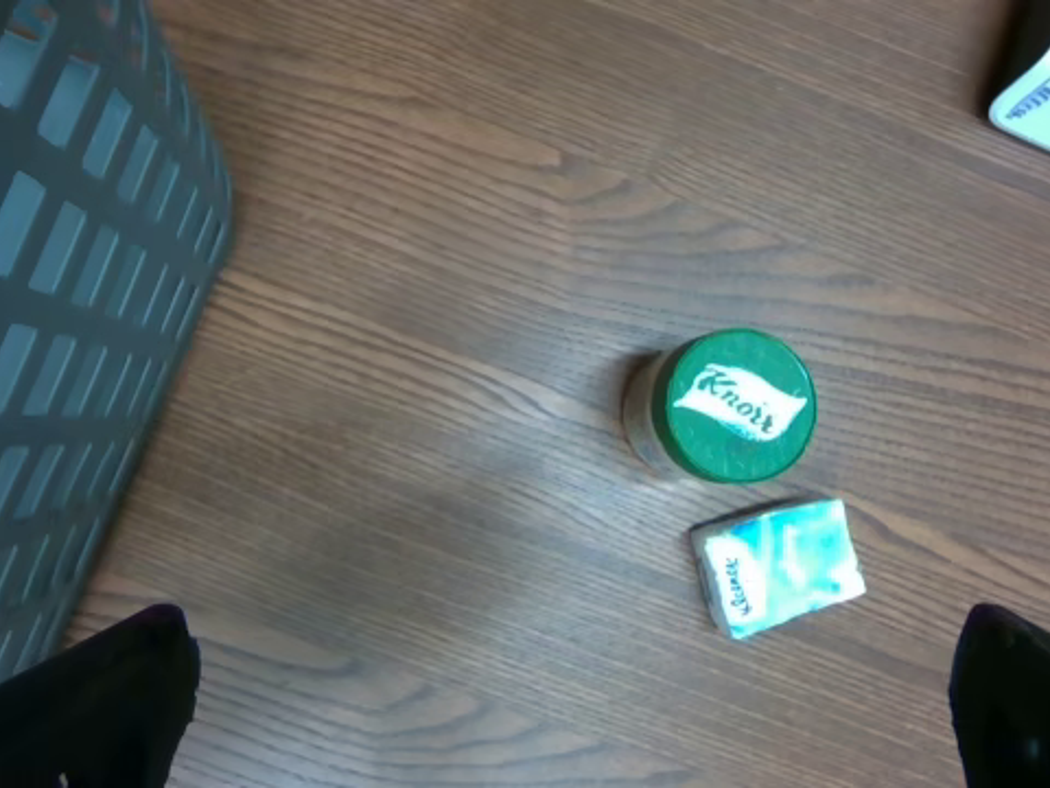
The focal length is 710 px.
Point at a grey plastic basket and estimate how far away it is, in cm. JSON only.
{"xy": [36, 184], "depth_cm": 17.9}
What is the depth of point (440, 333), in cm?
37.1
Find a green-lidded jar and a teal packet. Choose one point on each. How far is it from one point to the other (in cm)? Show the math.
Green-lidded jar: pixel (720, 408), depth ≈ 29.4 cm
Teal packet: pixel (779, 565), depth ≈ 35.0 cm
Gap across the image ≈ 9.0 cm
Depth gap = 35.0 − 29.4 = 5.6 cm
Total distance = √(gap across the image² + depth gap²) = √(9.0² + 5.6²) = 10.6 cm
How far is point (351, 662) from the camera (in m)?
0.355
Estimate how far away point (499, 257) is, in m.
0.377
